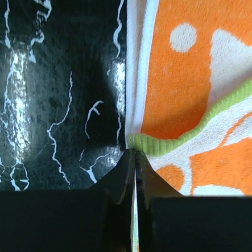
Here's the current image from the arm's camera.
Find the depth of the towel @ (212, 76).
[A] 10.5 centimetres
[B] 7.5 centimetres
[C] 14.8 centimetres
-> C
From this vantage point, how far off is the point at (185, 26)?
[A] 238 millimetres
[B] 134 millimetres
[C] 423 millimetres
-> B
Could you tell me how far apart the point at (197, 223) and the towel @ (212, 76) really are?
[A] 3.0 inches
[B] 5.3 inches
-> B
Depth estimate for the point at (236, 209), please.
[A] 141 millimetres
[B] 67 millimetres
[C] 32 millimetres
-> C
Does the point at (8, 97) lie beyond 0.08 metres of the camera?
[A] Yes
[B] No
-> A
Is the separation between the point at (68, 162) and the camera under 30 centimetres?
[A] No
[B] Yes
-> B
